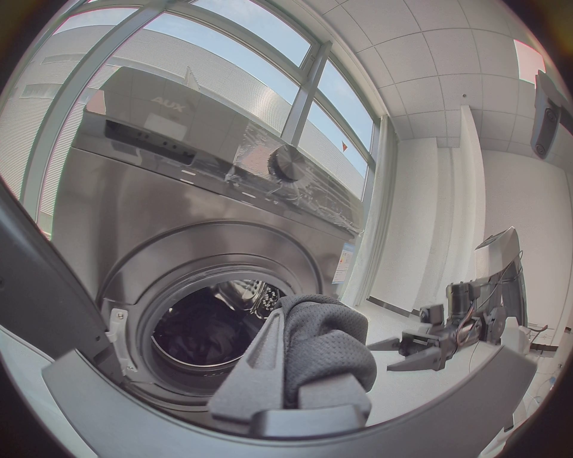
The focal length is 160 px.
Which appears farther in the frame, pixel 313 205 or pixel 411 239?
pixel 411 239

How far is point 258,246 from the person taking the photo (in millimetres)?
237

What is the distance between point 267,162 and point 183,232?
5.66 inches

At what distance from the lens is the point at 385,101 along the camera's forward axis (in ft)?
5.286

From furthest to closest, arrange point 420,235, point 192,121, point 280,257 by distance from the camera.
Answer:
point 420,235 → point 280,257 → point 192,121

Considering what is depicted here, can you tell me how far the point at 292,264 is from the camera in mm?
284

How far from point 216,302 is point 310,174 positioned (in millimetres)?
476

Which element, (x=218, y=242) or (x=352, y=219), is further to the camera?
(x=352, y=219)

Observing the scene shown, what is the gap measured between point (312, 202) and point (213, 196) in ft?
0.528

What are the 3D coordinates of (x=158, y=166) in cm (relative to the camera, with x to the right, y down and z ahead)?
(-14.0, -6.8, 13.3)

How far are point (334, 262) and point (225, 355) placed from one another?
36.4cm

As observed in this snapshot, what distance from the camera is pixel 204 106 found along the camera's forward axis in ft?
0.486

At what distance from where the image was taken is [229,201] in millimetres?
190

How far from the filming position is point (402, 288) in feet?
6.040

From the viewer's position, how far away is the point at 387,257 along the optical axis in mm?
2090

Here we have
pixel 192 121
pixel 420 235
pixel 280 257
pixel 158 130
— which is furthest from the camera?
pixel 420 235

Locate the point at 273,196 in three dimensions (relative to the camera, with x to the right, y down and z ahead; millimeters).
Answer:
(-18, -47, 224)

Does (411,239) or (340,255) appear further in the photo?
(411,239)

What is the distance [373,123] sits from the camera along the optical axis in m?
1.983

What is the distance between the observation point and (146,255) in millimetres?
144

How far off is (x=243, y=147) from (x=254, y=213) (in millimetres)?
92

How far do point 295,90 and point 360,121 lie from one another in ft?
3.814

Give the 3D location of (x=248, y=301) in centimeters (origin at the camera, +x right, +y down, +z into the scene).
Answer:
(-15.4, 29.9, 58.7)
